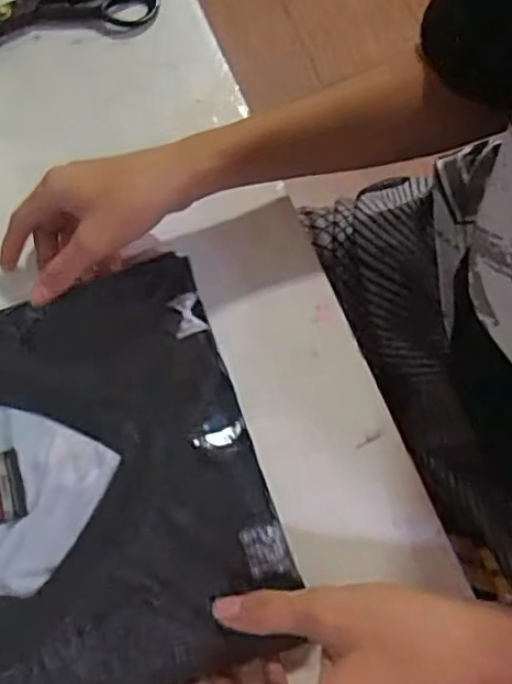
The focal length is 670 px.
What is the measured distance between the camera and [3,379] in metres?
0.428

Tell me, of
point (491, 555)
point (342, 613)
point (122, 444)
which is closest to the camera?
point (342, 613)

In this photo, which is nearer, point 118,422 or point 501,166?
point 501,166

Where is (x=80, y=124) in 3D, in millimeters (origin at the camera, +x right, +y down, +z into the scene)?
(-140, -173, 499)

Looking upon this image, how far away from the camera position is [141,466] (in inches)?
16.63

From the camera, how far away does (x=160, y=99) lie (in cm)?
50.7

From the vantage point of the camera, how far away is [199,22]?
514mm

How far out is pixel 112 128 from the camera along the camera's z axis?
19.67 inches

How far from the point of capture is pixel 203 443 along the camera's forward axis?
42.9cm

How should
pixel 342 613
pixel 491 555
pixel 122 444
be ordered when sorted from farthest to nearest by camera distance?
pixel 491 555, pixel 122 444, pixel 342 613

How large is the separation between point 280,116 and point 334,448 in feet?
0.691

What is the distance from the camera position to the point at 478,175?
19.78 inches

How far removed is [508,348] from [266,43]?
134.8 cm

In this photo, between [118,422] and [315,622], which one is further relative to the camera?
[118,422]

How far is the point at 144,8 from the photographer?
1.682 ft

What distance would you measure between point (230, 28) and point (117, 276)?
1.322 m

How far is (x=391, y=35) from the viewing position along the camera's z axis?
155.1cm

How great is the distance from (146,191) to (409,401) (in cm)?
24.5

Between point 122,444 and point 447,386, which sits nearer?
point 122,444

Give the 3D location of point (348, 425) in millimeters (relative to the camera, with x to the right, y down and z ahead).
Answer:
(56, 49, 447)

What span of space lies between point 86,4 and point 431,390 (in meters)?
0.408

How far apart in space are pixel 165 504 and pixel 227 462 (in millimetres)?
45

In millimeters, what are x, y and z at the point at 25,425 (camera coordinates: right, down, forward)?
(-147, 51, 426)
